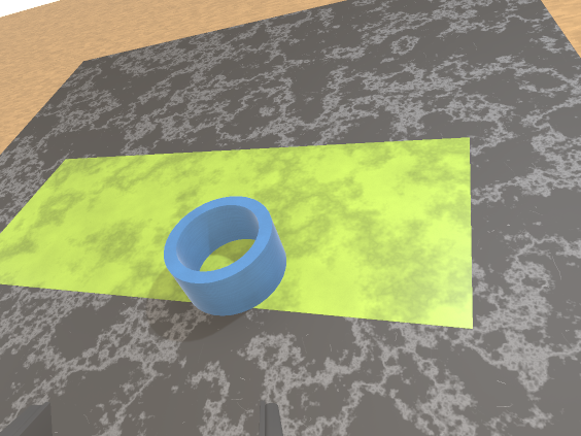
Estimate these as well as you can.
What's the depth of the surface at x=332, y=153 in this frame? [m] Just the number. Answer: 0.500
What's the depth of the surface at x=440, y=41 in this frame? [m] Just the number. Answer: 0.611
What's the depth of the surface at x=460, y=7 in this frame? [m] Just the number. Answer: 0.664
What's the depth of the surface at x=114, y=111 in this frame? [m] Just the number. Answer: 0.725
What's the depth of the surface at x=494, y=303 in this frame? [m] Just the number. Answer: 0.327
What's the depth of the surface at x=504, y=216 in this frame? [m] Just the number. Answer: 0.379
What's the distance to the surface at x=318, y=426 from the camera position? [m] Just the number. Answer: 0.297
